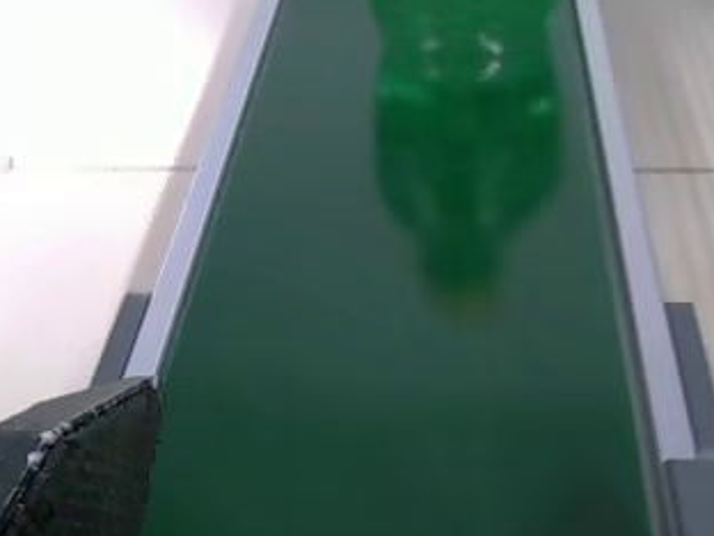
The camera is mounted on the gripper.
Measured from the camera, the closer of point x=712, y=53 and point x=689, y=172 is point x=689, y=172.
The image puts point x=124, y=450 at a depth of 88 mm.
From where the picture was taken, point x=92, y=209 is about 314 mm away.
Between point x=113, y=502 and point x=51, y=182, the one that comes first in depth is point x=113, y=502.
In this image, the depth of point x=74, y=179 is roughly 331 mm.
